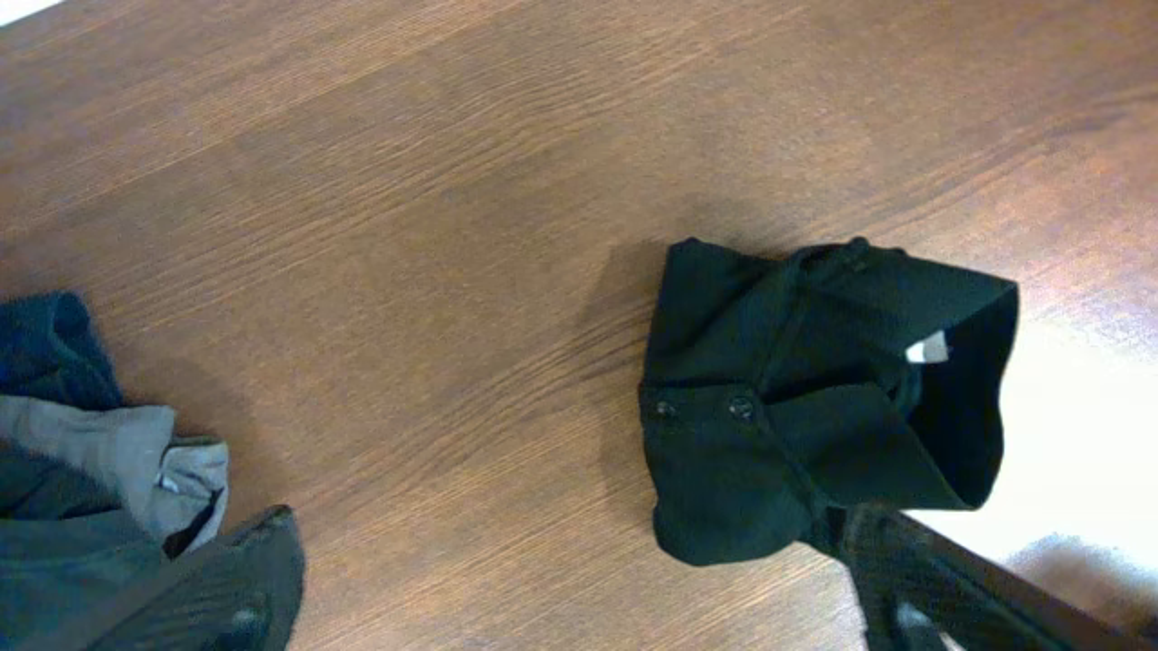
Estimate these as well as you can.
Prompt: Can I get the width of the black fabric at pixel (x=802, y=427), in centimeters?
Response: My estimate is 19.8cm.

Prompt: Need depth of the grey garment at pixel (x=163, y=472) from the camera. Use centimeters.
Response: 34.9cm, roughly.

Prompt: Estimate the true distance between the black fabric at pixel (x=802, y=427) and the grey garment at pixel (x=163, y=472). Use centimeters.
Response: Close to 37.4cm.

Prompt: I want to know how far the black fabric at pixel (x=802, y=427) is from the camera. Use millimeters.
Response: Roughly 320mm from the viewpoint.

